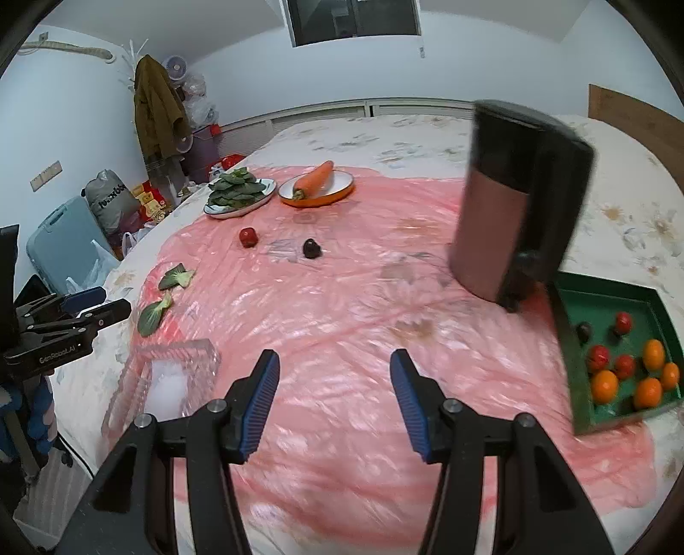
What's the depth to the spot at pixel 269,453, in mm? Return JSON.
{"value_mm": 186}

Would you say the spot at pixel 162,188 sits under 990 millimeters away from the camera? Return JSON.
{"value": false}

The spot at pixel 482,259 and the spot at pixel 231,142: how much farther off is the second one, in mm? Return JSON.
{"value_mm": 1695}

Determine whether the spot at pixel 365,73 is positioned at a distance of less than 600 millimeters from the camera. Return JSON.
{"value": false}

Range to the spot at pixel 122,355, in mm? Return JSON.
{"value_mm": 299}

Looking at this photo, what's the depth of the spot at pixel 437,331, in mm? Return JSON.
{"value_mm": 266}

